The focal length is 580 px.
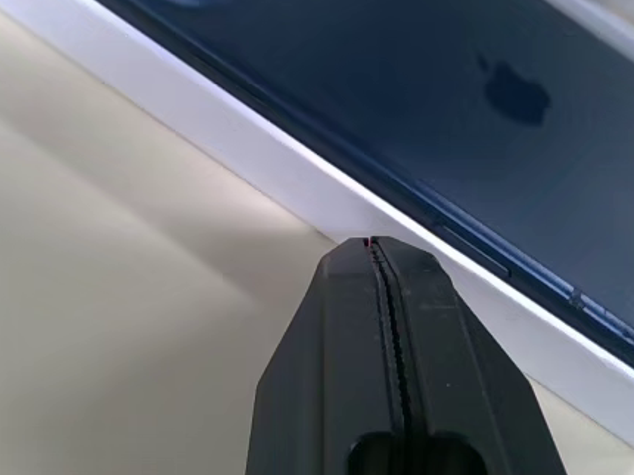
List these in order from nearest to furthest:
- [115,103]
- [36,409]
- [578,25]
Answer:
[36,409]
[115,103]
[578,25]

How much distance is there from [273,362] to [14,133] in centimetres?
7.0

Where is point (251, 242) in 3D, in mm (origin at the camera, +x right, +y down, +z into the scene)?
(-12, 1, 106)

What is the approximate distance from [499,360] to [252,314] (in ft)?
0.164

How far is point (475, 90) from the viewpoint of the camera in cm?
11.5

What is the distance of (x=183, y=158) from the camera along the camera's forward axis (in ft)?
0.355

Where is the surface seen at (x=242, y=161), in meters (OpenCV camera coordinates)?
(-0.013, -0.014, 0.104)

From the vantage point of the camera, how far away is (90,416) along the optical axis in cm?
9.0

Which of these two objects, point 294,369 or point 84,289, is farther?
point 84,289

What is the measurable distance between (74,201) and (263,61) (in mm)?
42

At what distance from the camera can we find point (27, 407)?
0.088 meters

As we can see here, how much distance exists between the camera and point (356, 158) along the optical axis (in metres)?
0.101

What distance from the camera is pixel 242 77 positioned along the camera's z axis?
9.9cm

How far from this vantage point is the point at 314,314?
0.075 meters

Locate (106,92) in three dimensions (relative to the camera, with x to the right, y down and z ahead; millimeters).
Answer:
(-40, -28, 110)

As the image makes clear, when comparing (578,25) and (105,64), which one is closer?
(105,64)

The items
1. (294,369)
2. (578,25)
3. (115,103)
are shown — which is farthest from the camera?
(578,25)

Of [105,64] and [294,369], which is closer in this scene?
[294,369]

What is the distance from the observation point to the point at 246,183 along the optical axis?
0.360ft

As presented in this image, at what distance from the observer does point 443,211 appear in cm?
10.1

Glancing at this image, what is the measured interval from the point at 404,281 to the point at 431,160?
1.29 inches

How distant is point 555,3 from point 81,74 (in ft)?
0.366
